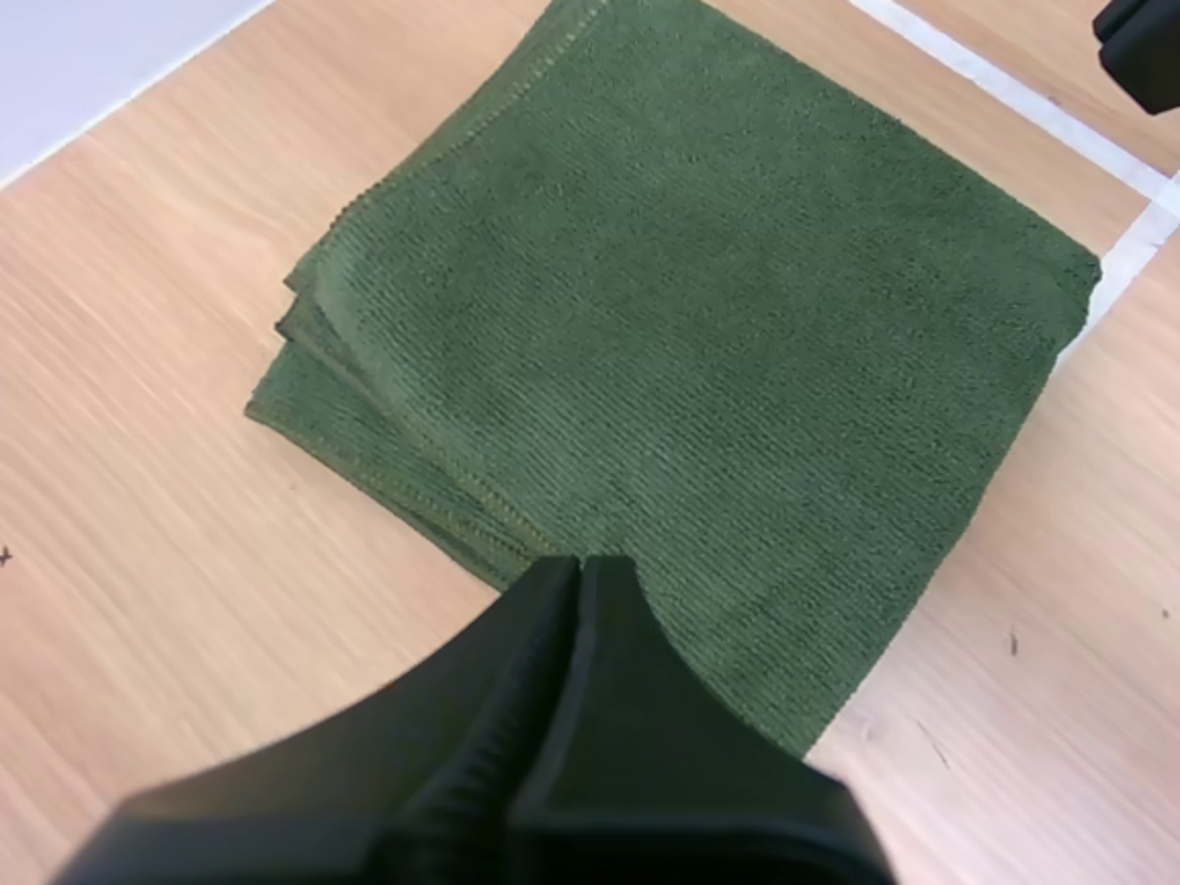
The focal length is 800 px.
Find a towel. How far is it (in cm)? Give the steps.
Location: (679, 312)
Endpoints: (503, 586), (837, 85)
Size in pixels = √((837 - 503)² + (586 - 85)²) = 602 px
Actual size ≈ 18.4 cm
Distance from the camera = focal length × actual size / size in pixels = 800 × 18.4 / 602 = 24.5 cm
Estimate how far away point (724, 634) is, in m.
0.202
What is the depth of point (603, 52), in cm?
25.8
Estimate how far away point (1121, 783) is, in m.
0.209
